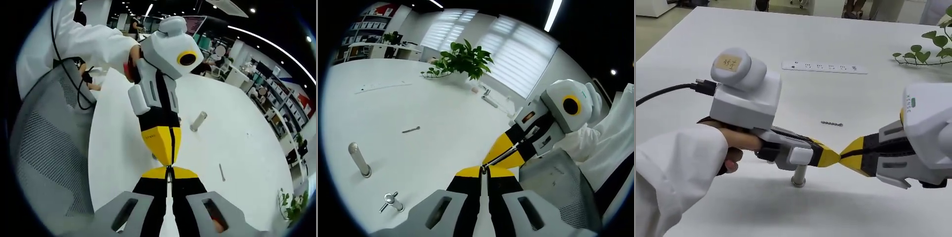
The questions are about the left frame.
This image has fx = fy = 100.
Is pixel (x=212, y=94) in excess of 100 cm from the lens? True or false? false
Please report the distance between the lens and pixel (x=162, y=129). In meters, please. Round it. Pixel (x=162, y=129) lies at roughly 0.11 m from the camera.
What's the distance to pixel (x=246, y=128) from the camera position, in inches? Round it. The range from the camera to pixel (x=246, y=128) is 16 in.
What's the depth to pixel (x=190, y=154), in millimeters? The camera sees pixel (x=190, y=154) at a depth of 247 mm.
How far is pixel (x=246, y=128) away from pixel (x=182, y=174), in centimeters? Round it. The vector from pixel (x=246, y=128) to pixel (x=182, y=174) has a length of 50 cm.
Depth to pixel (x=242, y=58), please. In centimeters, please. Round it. The camera sees pixel (x=242, y=58) at a depth of 347 cm.
